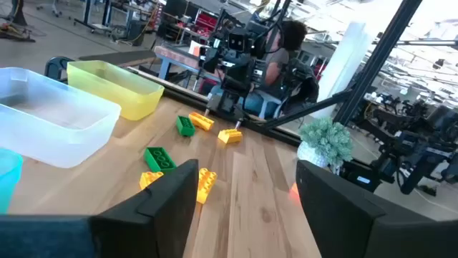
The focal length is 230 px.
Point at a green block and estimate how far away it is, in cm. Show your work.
Pixel: (158, 160)
Opposite edges: (148, 165), (167, 154)
Apparent span = √((167 - 148)² + (165 - 154)²) = 22 px
Real span ≈ 3.6 cm
Distance = focal length × real span / apparent span = 230 × 3.6 / 22 = 37.6 cm
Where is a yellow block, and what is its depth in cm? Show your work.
Pixel: (230, 135)
Opposite edges: (218, 136), (242, 136)
Apparent span = 242 - 218 = 24 px
Real span ≈ 6.6 cm
Distance = focal length × real span / apparent span = 230 × 6.6 / 24 = 63.2 cm
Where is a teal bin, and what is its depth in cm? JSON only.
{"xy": [11, 168], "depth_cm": 21.7}
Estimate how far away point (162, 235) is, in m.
0.062
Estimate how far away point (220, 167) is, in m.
0.481
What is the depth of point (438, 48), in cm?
340.9
